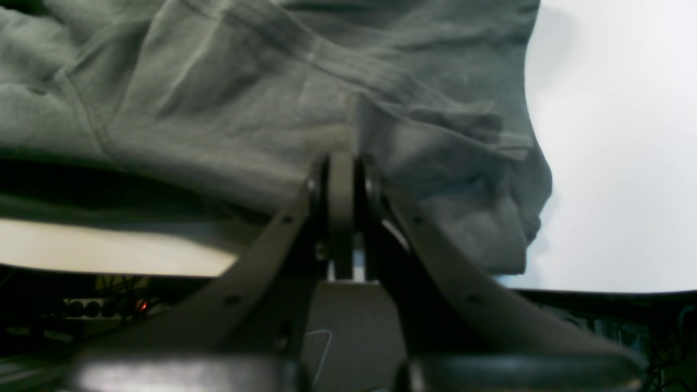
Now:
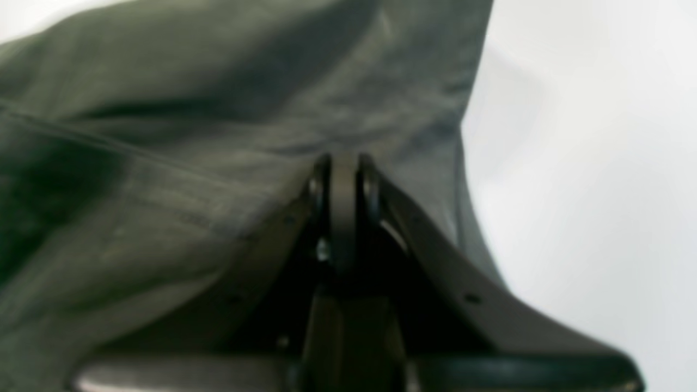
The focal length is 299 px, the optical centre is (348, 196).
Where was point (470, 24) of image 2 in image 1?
out of view
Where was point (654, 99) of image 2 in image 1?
[645, 34]
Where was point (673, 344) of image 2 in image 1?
[664, 201]
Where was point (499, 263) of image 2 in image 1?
[538, 141]
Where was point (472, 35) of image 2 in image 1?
out of view
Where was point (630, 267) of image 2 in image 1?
[631, 148]
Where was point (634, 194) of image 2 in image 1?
[632, 99]
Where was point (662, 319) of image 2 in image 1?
[655, 184]
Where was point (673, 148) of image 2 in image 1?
[659, 68]
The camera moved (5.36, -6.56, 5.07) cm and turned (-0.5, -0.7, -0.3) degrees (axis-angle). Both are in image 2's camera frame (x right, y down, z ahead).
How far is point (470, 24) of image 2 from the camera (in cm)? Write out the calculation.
Same point in image 1: out of view, so can't triangulate
Estimated depth ≈ 15.2 cm
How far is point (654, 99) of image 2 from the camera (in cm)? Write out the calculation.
Same point in image 1: (645, 34)
Lens distortion: small
Corrected for the turn = (645, 34) rotated by (0.5, 0.7, 0.3) degrees = (655, 30)
Shift in y = 30 − 99 = -69 px
Pixels from centre = 30 − 196 = -166 px
Depth = (focal length × move down − pixels from centre × move ahead) ÷ shift = (299 × (-6.56) − (-166) × 5.07) ÷ (-69) = (-1961.44 − (-841.62)) ÷ (-69) = -1119.82 ÷ (-69) = 16.2 cm
